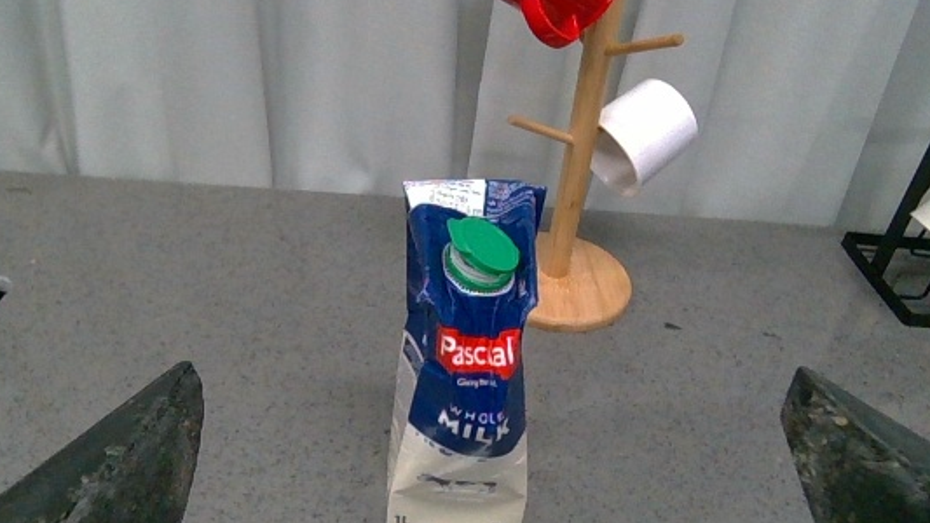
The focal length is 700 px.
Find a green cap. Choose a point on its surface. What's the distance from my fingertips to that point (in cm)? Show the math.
Where the fingertips would meet: pixel (494, 388), depth ~ 10.2 cm
Green cap: pixel (480, 258), depth ~ 28.7 cm
Ahead = object depth - fingertip depth = 28.7 - 10.2 = 18.5 cm
Right of the fingertips ~ 1.3 cm
Down from the fingertips ~ -2.0 cm
Total distance = sqrt(ahead**2 + right**2 + down**2) = sqrt(18.5**2 + 1.3**2 + (-2.0)**2) = 18.7 cm
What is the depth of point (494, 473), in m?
0.332
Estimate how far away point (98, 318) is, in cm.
53.7
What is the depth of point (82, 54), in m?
0.656
